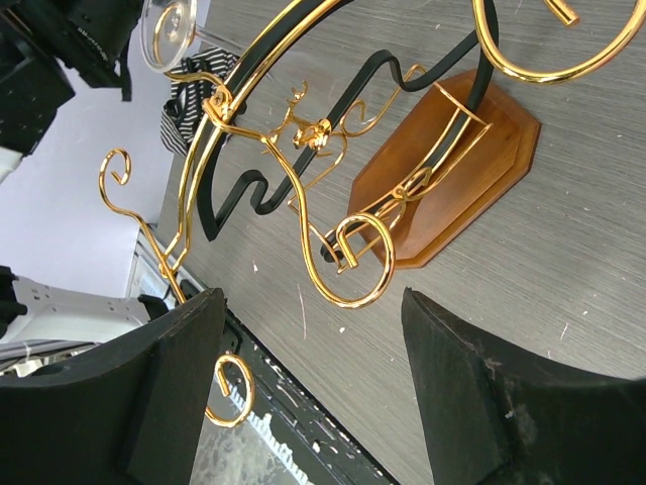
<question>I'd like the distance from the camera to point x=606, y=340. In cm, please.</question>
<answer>around 34.0 centimetres</answer>
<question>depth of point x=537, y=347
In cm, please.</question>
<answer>around 37.6 centimetres</answer>
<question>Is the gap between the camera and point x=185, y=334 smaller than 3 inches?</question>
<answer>no</answer>
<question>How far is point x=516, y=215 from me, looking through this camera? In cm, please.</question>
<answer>around 38.5 centimetres</answer>
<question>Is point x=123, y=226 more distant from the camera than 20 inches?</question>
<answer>yes</answer>
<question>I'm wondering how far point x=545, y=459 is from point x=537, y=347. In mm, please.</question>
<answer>around 366 millimetres</answer>
